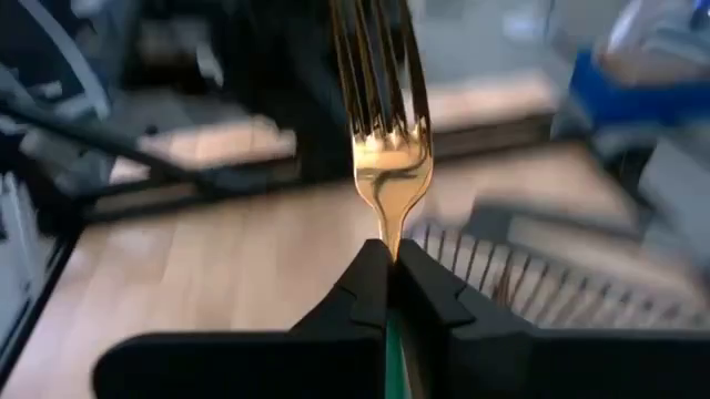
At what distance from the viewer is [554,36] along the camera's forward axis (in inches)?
95.64

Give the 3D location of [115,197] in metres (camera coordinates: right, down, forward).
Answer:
(-0.348, 0.000, 0.529)

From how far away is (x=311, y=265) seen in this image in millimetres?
427

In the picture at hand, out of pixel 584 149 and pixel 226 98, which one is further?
pixel 584 149

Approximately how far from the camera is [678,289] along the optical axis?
35.0 centimetres

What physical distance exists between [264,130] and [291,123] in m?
0.452

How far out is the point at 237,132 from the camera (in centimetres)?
61.3

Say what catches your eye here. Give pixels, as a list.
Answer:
- gold fork [388,111]

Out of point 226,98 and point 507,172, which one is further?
point 507,172

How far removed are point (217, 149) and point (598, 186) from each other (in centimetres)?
55.2

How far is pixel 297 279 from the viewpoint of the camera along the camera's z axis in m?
0.416

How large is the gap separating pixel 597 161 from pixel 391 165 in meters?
0.479

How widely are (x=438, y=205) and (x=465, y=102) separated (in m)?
0.229

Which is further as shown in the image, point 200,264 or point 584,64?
point 584,64

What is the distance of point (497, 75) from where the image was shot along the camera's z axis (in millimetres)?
2181

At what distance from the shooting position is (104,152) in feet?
1.401

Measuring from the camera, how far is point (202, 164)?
22.17 inches

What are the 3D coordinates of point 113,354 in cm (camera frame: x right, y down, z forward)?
(-2.3, 1.5, 3.4)
